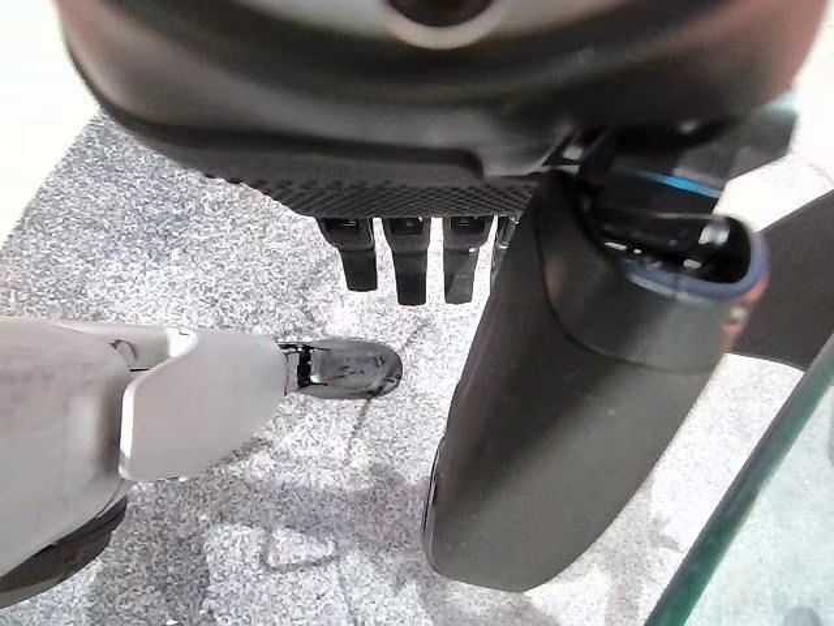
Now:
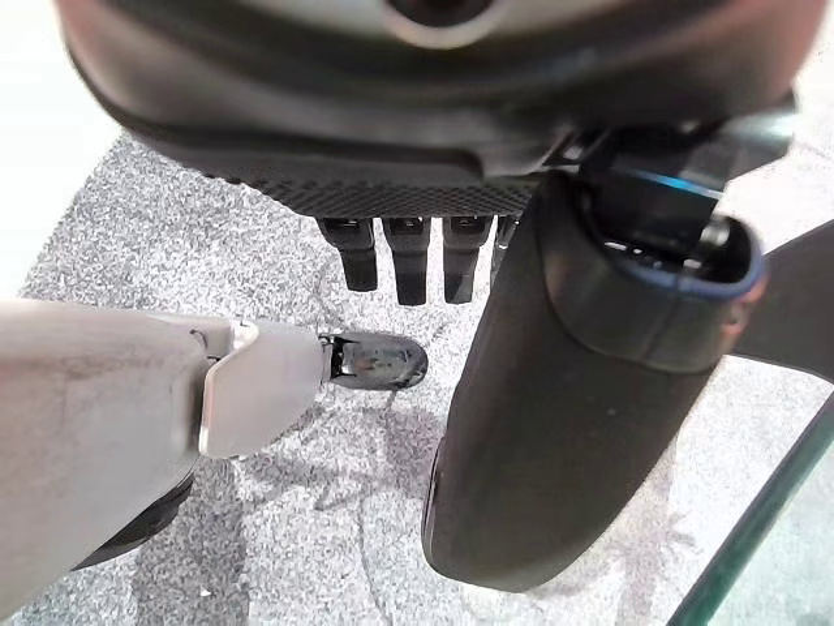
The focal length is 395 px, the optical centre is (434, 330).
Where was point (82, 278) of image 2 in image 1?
[34, 293]
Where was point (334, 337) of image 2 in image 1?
[302, 345]
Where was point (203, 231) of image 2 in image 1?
[162, 240]
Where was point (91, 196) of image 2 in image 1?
[43, 207]
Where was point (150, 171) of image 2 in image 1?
[105, 179]
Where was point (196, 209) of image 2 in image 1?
[154, 217]
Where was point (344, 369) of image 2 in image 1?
[313, 378]
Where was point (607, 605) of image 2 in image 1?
[595, 610]
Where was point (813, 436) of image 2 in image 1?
[783, 420]
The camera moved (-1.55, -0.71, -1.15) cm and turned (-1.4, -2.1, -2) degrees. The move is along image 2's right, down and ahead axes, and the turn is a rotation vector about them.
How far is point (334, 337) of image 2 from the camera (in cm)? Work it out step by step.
Same point in image 1: (302, 345)
Lens distortion: small
Without the rotation = (302, 345) rotated by (1.4, 2.1, 2) degrees = (318, 331)
Parallax in x = 318 - 334 = -16 px
Pixels from centre = 318 - 434 = -116 px
Depth = (focal length × move right - pixels from centre × move ahead) / parallax = (395 × (-1.55) - (-116) × (-1.15)) / (-16) = (-612.25 - 133.4) / (-16) = -745.65 / (-16) = 46.6 cm
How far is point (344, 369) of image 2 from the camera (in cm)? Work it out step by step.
Same point in image 1: (313, 378)
Lens distortion: small
Without the rotation = (313, 378) rotated by (1.4, 2.1, 2) degrees = (328, 364)
Parallax in x = 328 - 344 = -16 px
Pixels from centre = 328 - 434 = -106 px
Depth = (focal length × move right - pixels from centre × move ahead) / parallax = (395 × (-1.55) - (-106) × (-1.15)) / (-16) = (-612.25 - 121.9) / (-16) = -734.15 / (-16) = 45.9 cm
